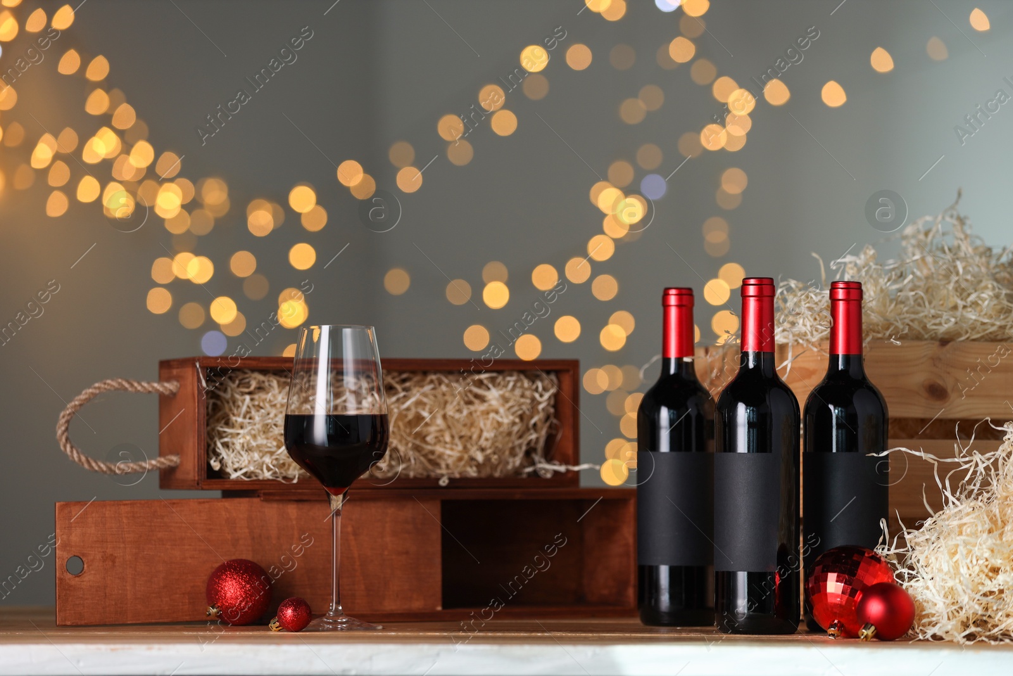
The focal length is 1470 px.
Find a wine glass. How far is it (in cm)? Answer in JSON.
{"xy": [337, 426], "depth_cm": 124.9}
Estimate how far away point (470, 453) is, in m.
1.49
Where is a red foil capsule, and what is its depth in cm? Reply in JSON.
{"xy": [846, 318], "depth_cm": 125.3}
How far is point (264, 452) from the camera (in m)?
1.41
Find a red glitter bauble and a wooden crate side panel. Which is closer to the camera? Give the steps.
Red glitter bauble: at (843, 587), depth ~ 119.0 cm
Wooden crate side panel: at (251, 529), depth ~ 136.2 cm
Depths: 119.0 < 136.2
Closer to the camera: red glitter bauble
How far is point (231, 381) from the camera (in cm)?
141.9
